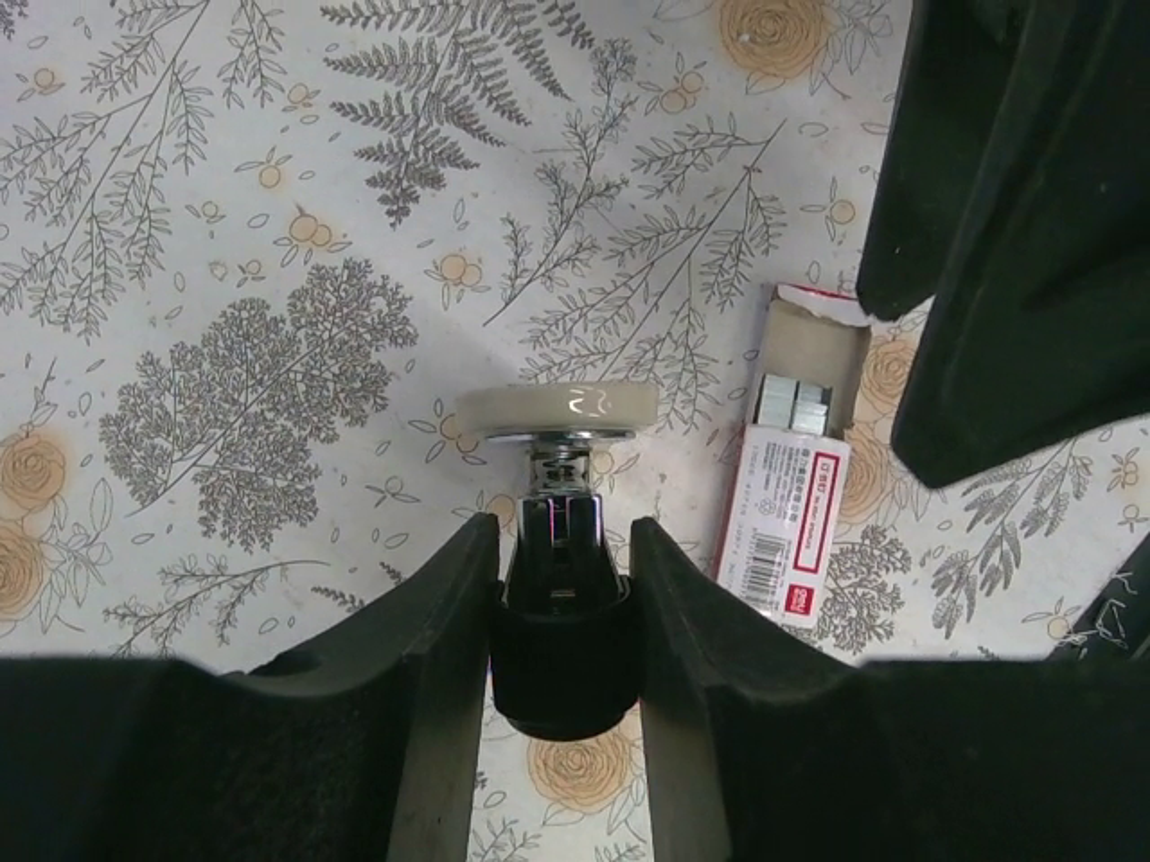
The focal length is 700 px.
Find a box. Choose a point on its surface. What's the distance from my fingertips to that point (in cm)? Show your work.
Where the fingertips would meet: at (561, 528), depth ≈ 14.9 cm
Box: at (816, 340), depth ≈ 26.1 cm
Ahead = object depth - fingertip depth = 26.1 - 14.9 = 11.2 cm
Right of the fingertips ≈ 9.3 cm
Down from the fingertips ≈ -5.6 cm
Distance = √(ahead² + right² + down²) = √(11.2² + 9.3² + (-5.6)²) = 15.6 cm
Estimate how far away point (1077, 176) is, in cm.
8.7
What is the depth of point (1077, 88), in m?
0.08
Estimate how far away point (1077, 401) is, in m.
0.10
